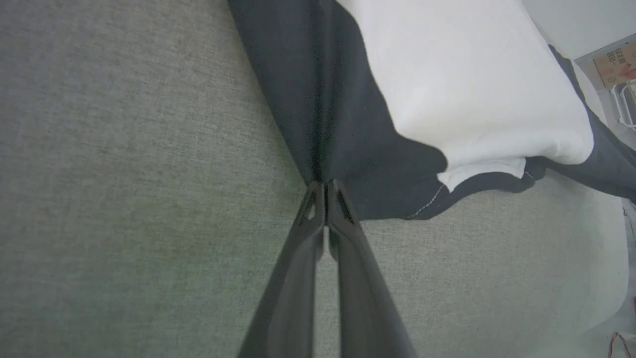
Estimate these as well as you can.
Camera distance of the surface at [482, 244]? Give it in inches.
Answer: 8.6 inches
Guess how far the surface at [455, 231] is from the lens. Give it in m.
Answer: 0.210 metres
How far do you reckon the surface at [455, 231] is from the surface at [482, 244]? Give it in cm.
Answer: 3.4 centimetres
